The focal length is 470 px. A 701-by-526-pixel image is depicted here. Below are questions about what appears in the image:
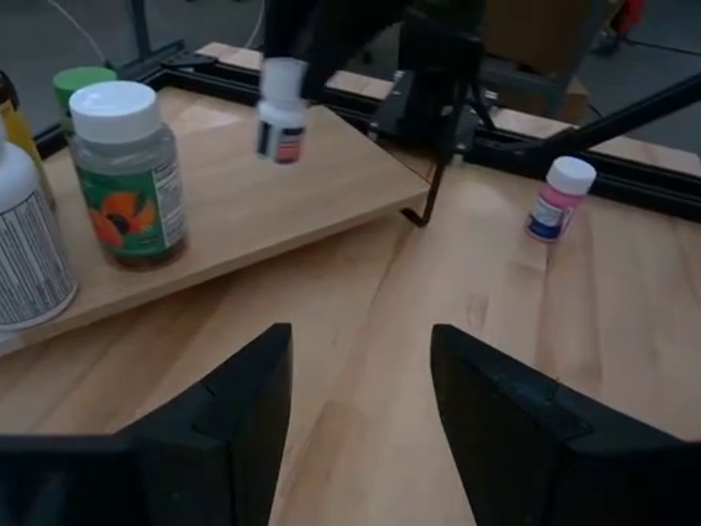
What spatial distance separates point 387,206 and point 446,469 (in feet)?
0.72

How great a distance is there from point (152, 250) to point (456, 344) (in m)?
0.27

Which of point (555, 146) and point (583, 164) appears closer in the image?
point (583, 164)

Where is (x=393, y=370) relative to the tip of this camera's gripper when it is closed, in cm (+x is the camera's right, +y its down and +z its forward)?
(2.7, 5.9, 23.9)

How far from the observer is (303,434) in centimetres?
30.3

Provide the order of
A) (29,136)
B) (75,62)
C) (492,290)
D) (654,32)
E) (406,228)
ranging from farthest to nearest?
(654,32)
(75,62)
(406,228)
(492,290)
(29,136)

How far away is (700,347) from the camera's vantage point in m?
0.41

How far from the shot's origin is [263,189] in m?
0.42

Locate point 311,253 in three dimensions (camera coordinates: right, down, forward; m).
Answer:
(-0.035, -0.009, 0.429)

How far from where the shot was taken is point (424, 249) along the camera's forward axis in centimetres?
45.3

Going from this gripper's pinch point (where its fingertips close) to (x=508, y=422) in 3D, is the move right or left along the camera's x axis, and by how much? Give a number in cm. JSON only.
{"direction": "right", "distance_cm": 2.0}

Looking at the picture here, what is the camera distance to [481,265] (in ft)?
1.47

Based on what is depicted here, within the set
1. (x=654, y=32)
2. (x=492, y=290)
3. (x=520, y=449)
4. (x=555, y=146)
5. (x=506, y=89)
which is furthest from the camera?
(x=654, y=32)

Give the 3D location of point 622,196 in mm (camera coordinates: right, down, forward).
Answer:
(310, -76, 552)

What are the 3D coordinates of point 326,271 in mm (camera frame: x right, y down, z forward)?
(-21, 7, 415)

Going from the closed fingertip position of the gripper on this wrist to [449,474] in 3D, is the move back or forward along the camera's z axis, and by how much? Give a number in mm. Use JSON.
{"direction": "forward", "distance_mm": 186}

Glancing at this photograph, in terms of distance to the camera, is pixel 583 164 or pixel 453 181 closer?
pixel 583 164

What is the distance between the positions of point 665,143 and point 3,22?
12.515 feet

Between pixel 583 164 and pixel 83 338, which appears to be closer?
pixel 83 338

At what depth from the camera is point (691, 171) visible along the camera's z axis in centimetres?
62.0

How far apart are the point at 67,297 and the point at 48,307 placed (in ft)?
0.05

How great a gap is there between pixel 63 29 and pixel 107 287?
323.7 cm

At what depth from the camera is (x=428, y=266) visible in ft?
1.43

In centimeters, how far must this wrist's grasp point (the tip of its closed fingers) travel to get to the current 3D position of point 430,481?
21.9

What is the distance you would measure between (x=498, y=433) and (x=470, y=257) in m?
0.39

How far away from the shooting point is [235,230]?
37.2cm

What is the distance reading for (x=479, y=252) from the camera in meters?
0.46
